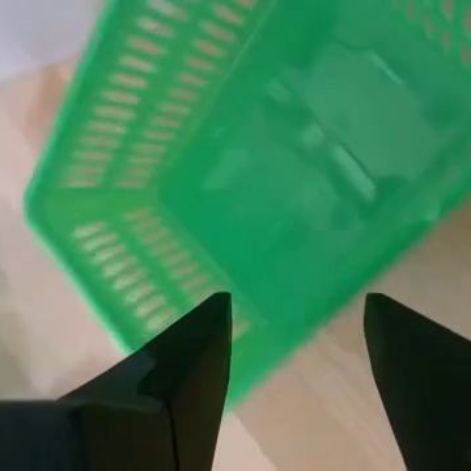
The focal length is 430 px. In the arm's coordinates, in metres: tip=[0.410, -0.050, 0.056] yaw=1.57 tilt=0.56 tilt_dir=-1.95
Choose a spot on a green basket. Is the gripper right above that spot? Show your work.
Green basket: pixel (281, 128)
Spot straight below the gripper: (375, 268)
Offset right in the picture: about -0.039 m
Offset up in the picture: about 0.054 m
Picture right, in the arm's axes = (cos(yaw), sin(yaw)) = (cos(1.57), sin(1.57)) = (0.001, 1.000)
Picture up, in the arm's axes = (-sin(yaw), cos(yaw)) = (-1.000, 0.001)
Move = offset right * picture right + offset up * picture up = -0.039 * (0.001, 1.000) + 0.054 * (-1.000, 0.001) = (-0.054, -0.039) m
Target = tip + move = (0.410, -0.050) + (-0.054, -0.039) = (0.356, -0.089) m
Distance to move = sqrt((-0.054)^2 + (-0.039)^2) = 0.067 m
Lined up (within 0.02 m)? 0.067 >= 0.02, so no
